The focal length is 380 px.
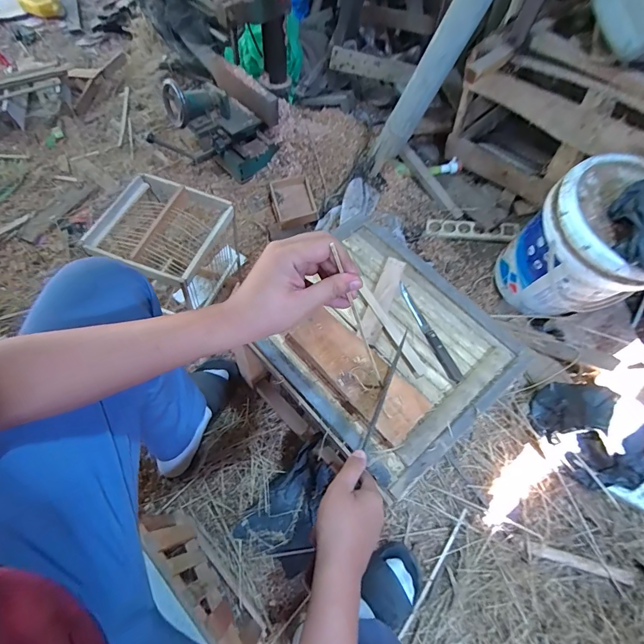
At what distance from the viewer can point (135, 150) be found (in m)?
1.278

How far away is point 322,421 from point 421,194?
959mm

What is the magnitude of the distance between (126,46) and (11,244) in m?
1.068

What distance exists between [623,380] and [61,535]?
1.169m

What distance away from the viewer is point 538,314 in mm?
1067

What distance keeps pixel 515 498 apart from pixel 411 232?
0.758m

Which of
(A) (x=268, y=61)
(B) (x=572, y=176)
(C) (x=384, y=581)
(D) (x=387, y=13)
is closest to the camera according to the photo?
(C) (x=384, y=581)

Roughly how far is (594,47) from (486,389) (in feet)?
3.022

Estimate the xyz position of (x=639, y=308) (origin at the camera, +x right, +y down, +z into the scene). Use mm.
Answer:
(921, -39, 1153)

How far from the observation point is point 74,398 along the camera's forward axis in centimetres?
34.9

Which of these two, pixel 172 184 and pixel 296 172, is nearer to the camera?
pixel 172 184

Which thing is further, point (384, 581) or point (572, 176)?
point (572, 176)

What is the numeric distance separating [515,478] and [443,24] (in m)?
1.081

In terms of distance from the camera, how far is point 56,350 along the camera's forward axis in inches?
13.46

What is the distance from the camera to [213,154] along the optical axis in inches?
46.48

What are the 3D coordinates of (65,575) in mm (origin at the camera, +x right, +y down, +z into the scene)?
(-287, 284, 413)

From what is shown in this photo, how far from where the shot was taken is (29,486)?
403 mm

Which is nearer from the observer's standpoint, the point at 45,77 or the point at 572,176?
the point at 572,176

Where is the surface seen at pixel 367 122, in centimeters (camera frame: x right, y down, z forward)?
(15.9, -70.9, 139.1)

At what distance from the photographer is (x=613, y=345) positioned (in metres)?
1.013

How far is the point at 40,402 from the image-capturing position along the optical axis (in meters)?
0.338

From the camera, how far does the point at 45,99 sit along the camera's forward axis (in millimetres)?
1334

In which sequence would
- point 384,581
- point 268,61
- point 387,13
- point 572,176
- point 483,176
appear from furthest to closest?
point 387,13
point 483,176
point 268,61
point 572,176
point 384,581
